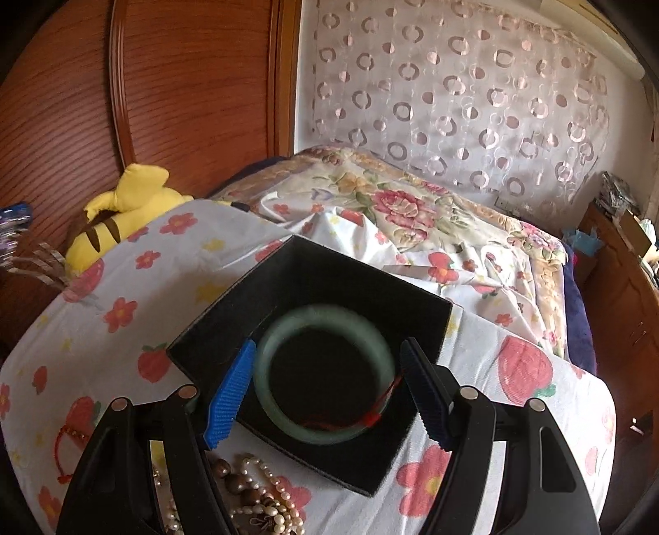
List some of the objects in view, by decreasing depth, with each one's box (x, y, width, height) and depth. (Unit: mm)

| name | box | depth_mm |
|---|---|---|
| floral blanket | [219, 147, 348, 211] | 695 |
| yellow plush toy | [66, 163, 127, 111] | 460 |
| black box | [167, 236, 285, 261] | 189 |

